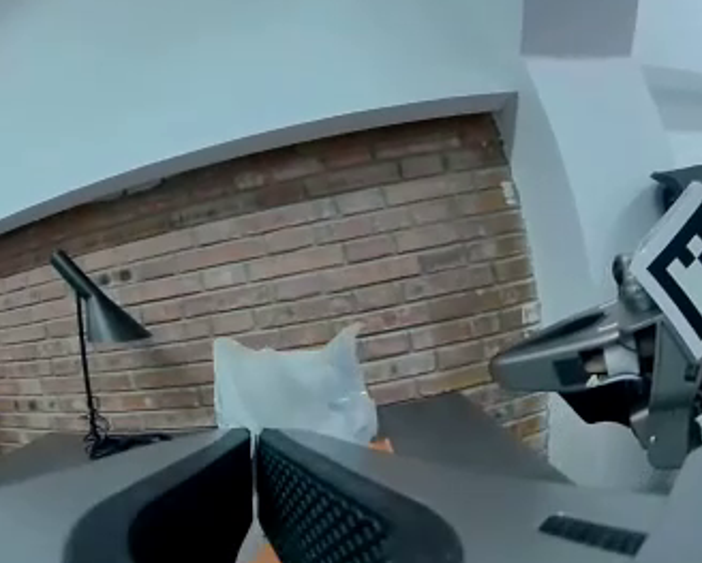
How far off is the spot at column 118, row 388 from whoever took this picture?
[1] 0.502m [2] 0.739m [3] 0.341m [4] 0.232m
2
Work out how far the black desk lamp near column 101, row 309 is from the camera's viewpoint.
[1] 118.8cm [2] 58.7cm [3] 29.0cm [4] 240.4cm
2
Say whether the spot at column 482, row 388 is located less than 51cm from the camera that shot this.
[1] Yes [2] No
2
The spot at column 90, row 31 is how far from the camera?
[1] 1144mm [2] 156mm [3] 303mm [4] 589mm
4
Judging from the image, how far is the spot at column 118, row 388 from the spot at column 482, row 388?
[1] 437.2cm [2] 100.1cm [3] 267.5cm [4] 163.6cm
2
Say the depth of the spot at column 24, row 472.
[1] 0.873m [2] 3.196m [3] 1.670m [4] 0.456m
4
